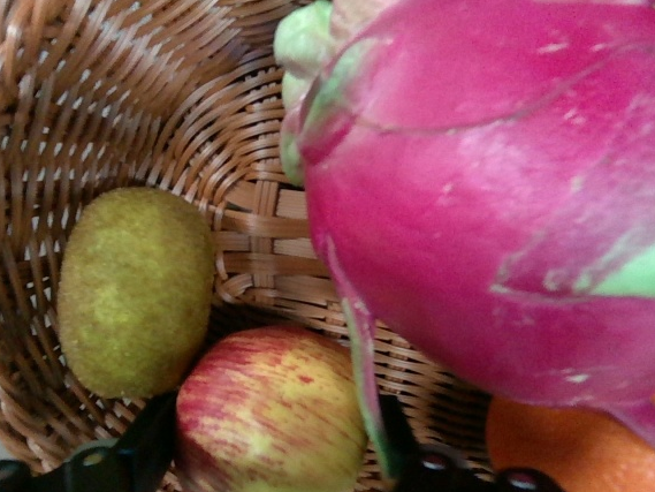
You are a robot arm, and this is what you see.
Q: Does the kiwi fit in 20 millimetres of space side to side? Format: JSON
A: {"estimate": false}
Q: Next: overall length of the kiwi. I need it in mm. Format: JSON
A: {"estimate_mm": 64}
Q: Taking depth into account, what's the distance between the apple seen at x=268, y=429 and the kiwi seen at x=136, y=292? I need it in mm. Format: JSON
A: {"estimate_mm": 52}
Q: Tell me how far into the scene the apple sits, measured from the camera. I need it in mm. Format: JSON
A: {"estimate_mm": 123}
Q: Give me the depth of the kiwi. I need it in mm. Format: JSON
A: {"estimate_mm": 120}
